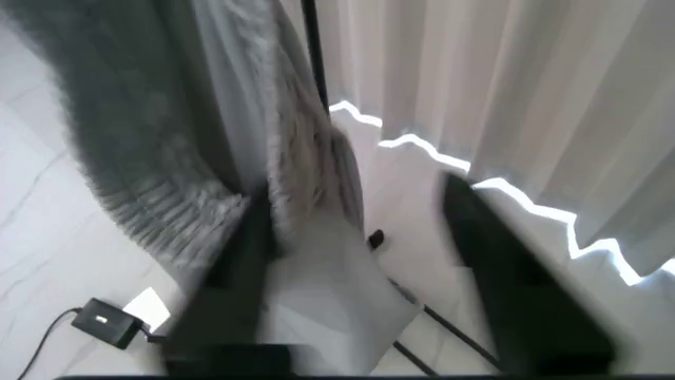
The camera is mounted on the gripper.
Now find how far the surface at (23, 87) is from the surface at (348, 120).
2.00 m
Tell me the distance between the surface at (488, 129) and the surface at (36, 113).
2.29 m
For the log: distance between the surface at (563, 166) and the surface at (36, 129)?
2.42 m
i need the depth for the surface at (23, 87)
2.02 m
From this vantage point, how far off is the surface at (563, 166)?
1.09 m
